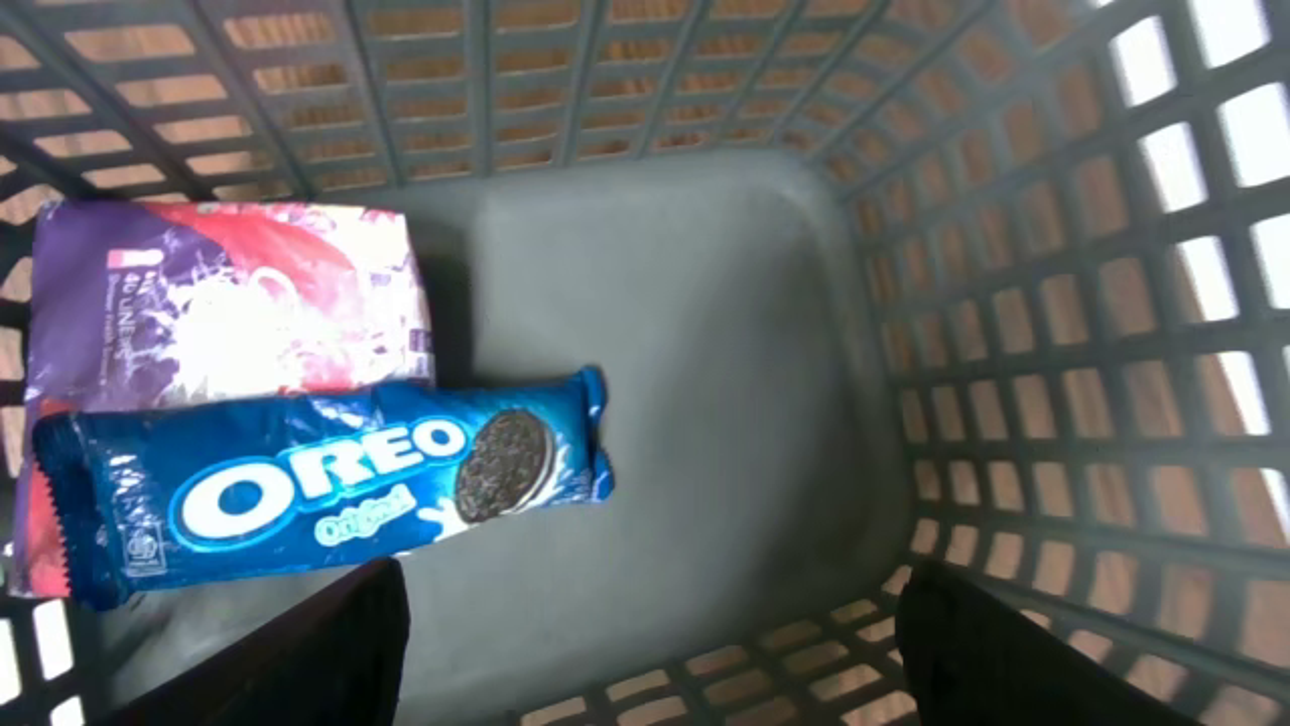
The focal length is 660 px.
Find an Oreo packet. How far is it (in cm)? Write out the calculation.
Position in the image: (252, 487)
Edges: (317, 395), (333, 566)
Size in the image = √((333 − 317)² + (566 − 395)²) = 172 px
Real size ≈ 5.7 cm
Distance = focal length × real size / size in the image = 660 × 5.7 / 172 = 21.9 cm
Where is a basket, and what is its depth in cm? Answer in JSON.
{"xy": [916, 285], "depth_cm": 30.8}
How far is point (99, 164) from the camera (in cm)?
21.5
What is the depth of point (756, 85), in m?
0.277
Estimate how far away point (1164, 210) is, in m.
0.205
